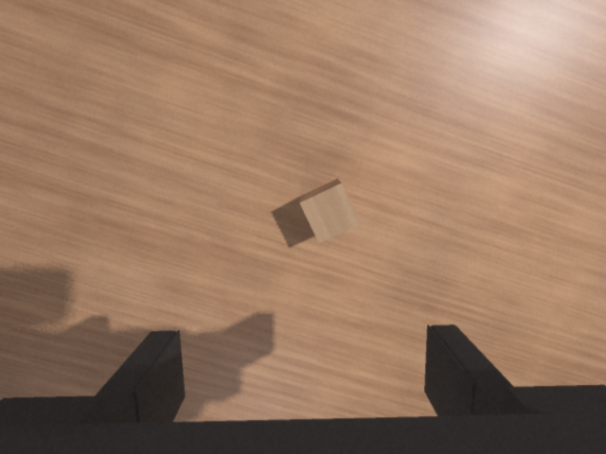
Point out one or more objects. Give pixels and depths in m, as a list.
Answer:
- block (329, 210): 0.170 m

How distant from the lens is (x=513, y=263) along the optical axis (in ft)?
0.653

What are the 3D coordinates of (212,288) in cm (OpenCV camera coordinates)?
(-4.9, 3.4, 20.1)

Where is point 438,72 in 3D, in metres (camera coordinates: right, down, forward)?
(0.065, -0.074, 0.177)

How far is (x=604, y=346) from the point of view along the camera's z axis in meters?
0.211

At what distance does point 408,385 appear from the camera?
8.48 inches

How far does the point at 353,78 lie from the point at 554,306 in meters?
0.164

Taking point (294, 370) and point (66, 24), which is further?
point (294, 370)

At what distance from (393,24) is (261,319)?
162mm

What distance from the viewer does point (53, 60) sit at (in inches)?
6.89

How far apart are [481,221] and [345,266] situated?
0.075m

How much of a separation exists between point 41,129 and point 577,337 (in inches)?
11.97

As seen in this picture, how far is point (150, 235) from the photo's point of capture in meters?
0.194

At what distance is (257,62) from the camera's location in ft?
0.577

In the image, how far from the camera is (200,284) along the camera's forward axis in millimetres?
201

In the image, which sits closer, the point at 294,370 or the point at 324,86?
the point at 324,86

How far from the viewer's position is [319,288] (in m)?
0.202

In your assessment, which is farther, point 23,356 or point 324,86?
point 23,356
